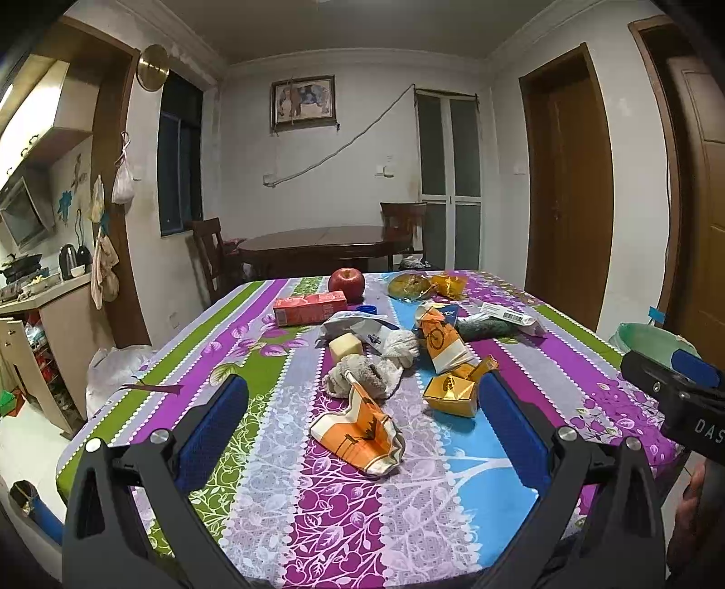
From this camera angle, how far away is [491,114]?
216.7cm

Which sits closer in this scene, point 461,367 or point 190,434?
point 190,434

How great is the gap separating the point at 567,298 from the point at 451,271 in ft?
5.588

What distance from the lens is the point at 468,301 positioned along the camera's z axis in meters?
0.569

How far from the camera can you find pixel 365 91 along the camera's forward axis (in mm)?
2060

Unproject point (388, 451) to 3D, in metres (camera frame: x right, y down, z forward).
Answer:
(0.019, 0.124, 0.205)

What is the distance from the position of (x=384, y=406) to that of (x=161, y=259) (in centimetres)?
183.4

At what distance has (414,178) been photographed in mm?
2376

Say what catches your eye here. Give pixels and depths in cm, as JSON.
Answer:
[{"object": "red box", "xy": [311, 308], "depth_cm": 48.4}, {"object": "yellow carton", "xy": [453, 394], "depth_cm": 23.7}, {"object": "red apple", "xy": [347, 281], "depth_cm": 57.4}, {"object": "worktop", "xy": [281, 435], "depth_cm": 23.5}, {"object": "orange carton", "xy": [442, 342], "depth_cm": 30.9}, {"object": "orange crumpled wrapper", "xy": [360, 431], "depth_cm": 23.3}]

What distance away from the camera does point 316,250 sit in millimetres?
1391

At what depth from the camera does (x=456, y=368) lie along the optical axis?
0.985 ft

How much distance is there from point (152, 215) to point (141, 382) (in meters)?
1.594

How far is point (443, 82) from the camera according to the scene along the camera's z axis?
2.053m

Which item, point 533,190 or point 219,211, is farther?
point 219,211

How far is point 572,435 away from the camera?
59 mm

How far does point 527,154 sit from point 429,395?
245.1 centimetres

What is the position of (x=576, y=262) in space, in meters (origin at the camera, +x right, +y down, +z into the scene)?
(1.641, -0.300, 1.692)

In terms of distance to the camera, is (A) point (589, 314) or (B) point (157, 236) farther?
(A) point (589, 314)
